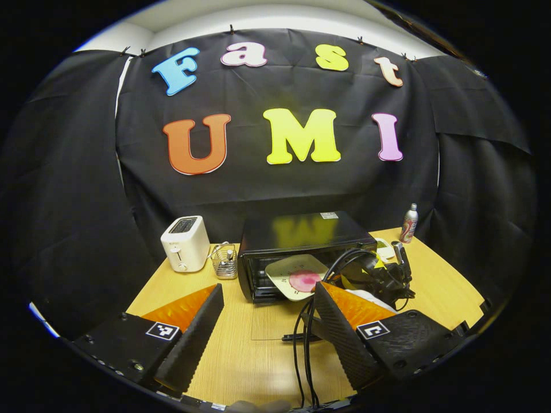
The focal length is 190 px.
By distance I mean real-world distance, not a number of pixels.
A straight line from the point at (x=401, y=140) to the point at (x=320, y=302) would be 1032 mm long.
From the viewpoint of this photo, the point at (x=265, y=204) is 806 mm away.
Measured from the camera, the point at (x=155, y=247) is 793 mm away.
Measured from the camera, the point at (x=401, y=140) is 759 mm away.
In camera coordinates, the point at (x=320, y=302) has a depth of 125 mm.
The depth of the point at (x=254, y=283) is 432 mm.
The point at (x=217, y=240) sits 827 mm from the camera.
The z-distance from the camera to the point at (x=283, y=243) is 405 mm.
